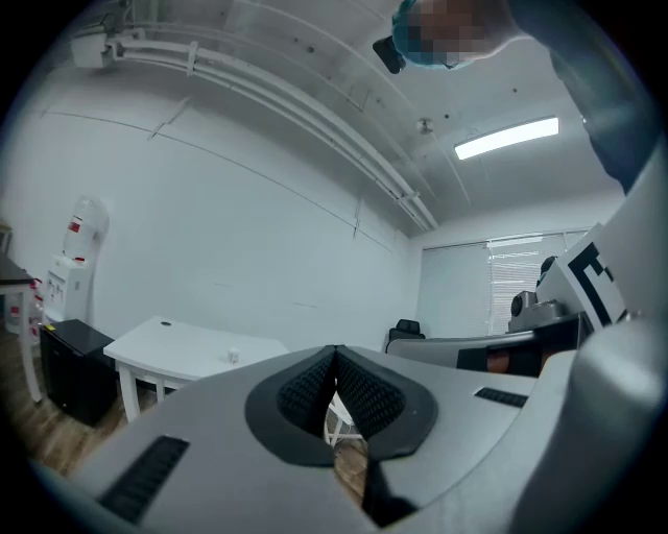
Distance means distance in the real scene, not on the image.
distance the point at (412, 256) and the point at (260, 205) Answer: 2.6 m.
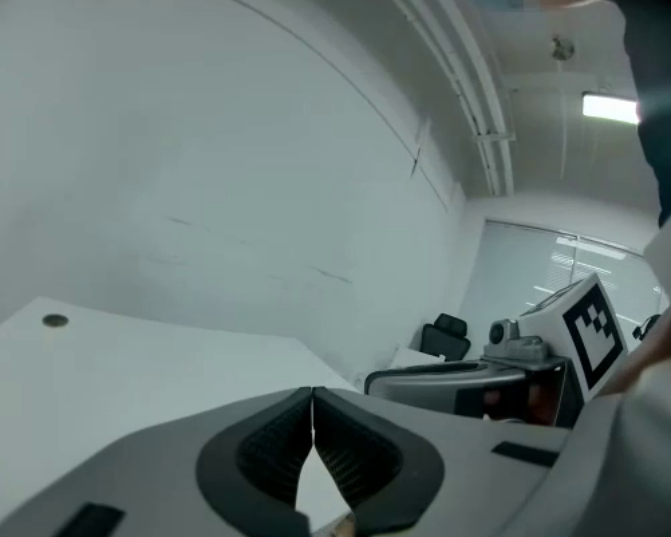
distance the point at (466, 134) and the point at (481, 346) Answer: 2.6 m.
